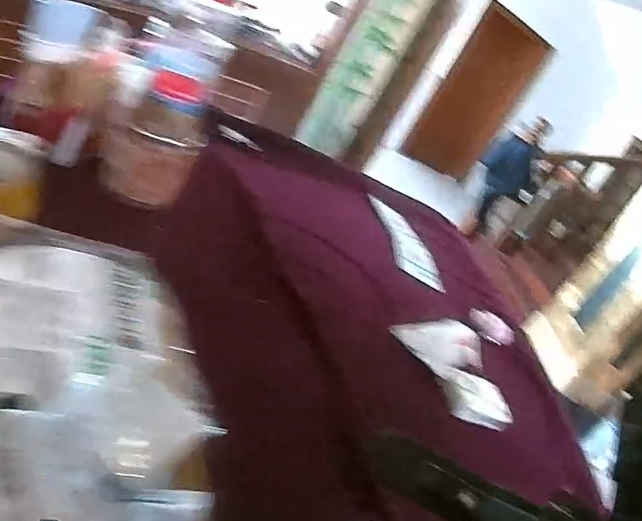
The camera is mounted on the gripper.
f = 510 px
1. What's the depth to the spot at (208, 109)?
(1) 82 cm
(2) 261 cm
(3) 146 cm
(4) 46 cm
1
2. Estimate how far from the lens the spot at (410, 151) is.
(1) 496 cm
(2) 276 cm
1
3. Say how far the spot at (543, 137) is from the spot at (410, 151).
(1) 103 cm
(2) 58 cm
(3) 183 cm
3
4. does the spot at (5, 163) sit further than 20 cm away from the lens
(1) Yes
(2) No
1
5. Taking depth into account, what's the distance between the spot at (10, 308) and the spot at (286, 262)?
(1) 17 cm
(2) 73 cm
(3) 35 cm
3
